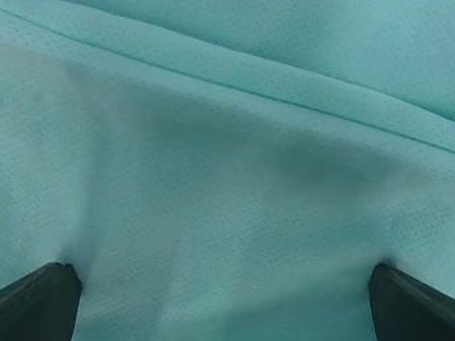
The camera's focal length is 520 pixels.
Please estimate the fingertips' distance from the green fabric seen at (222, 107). (in cm) Round it. Spell it out.
five centimetres

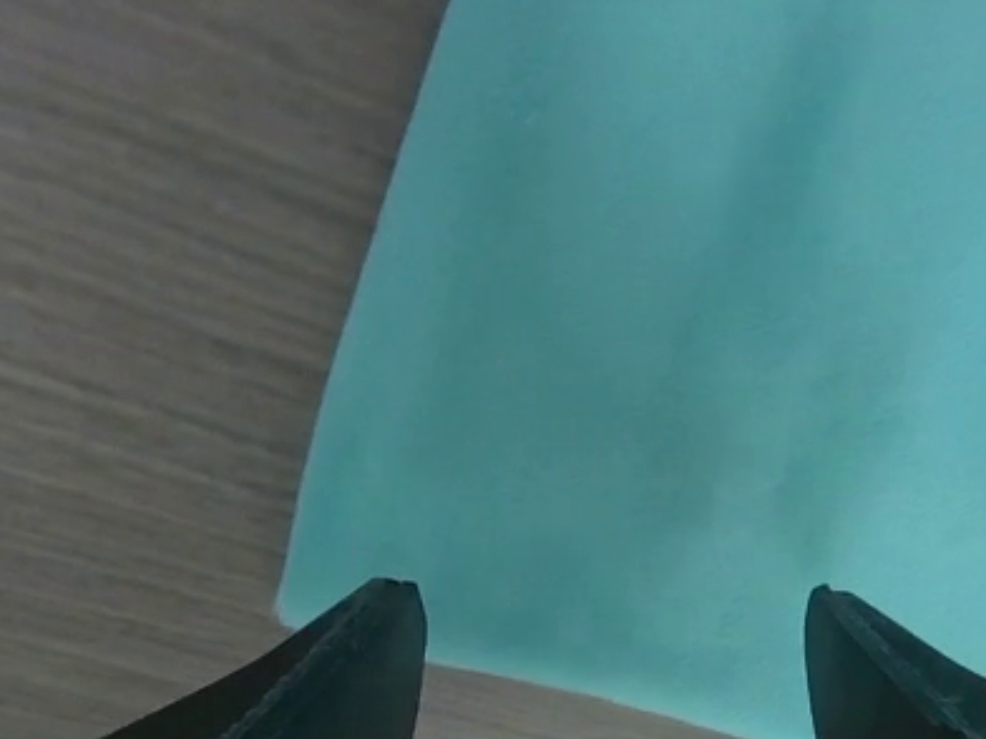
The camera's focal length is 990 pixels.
Please estimate the fingertips' distance from the green cloth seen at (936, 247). (in cm) Round it. Spell it out.
eight centimetres

